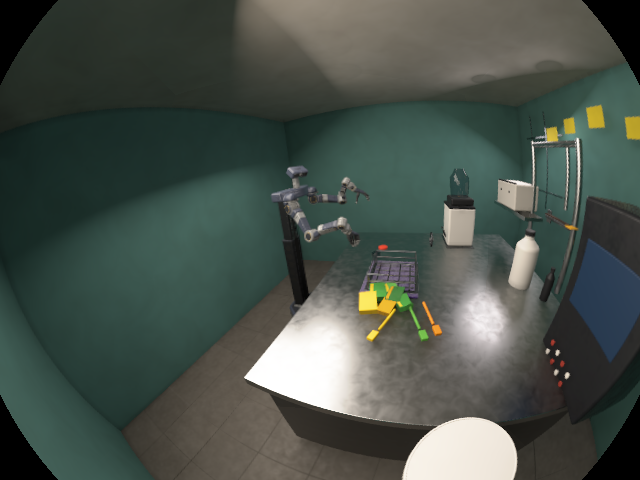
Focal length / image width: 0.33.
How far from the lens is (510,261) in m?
1.263

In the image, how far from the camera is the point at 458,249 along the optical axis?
1650 millimetres

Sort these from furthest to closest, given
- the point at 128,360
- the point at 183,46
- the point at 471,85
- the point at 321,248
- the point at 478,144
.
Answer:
the point at 321,248 → the point at 478,144 → the point at 471,85 → the point at 128,360 → the point at 183,46

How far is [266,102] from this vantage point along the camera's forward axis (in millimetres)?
2150

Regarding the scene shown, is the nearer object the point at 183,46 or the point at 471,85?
the point at 183,46

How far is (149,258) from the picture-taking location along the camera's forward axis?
1.458m

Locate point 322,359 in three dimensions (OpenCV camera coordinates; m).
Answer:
(0.011, 0.527, 0.844)

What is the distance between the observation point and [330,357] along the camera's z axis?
85.0cm

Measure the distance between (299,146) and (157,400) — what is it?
401.0cm

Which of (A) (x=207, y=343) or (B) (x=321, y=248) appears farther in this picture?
(B) (x=321, y=248)

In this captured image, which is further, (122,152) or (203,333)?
(203,333)

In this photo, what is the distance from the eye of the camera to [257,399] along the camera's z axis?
1419 mm

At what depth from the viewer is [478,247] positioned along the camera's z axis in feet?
5.282

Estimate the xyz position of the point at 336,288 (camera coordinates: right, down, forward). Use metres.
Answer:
(0.110, 0.323, 1.397)

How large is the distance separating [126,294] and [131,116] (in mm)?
1521

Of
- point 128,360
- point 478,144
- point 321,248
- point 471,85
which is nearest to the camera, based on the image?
point 128,360

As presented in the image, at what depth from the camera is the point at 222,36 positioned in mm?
740

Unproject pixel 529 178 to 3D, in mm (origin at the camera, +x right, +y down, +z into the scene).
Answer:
(2983, -876, 1911)

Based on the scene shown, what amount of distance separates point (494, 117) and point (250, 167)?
143.02 inches

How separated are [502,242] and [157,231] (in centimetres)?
329.0

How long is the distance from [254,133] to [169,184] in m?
1.528

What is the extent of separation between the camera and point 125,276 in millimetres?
1228

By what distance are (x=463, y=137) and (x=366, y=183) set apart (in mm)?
1694
